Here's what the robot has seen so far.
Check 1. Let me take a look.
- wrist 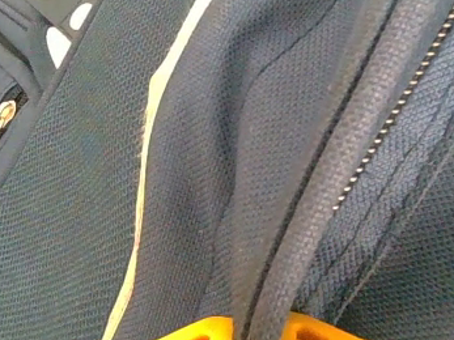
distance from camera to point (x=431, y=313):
0.084 metres
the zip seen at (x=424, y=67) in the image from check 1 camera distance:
0.073 metres
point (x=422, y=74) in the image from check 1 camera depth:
0.074 metres
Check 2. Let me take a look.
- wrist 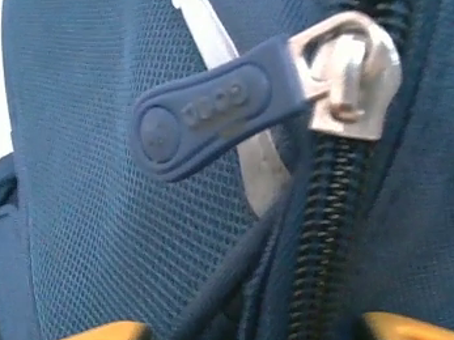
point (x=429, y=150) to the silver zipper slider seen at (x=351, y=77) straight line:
0.024 metres
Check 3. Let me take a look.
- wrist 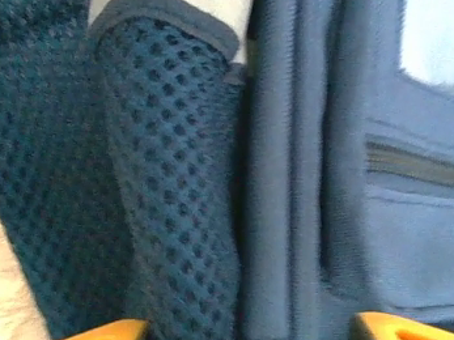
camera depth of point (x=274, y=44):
0.095 metres
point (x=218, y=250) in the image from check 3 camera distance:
0.084 metres
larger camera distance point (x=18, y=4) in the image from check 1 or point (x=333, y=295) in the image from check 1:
point (x=18, y=4) in the image from check 1
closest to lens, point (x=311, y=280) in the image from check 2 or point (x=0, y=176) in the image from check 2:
point (x=311, y=280) in the image from check 2
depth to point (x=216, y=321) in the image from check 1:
0.085 metres
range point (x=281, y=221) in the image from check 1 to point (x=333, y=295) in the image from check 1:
0.020 metres
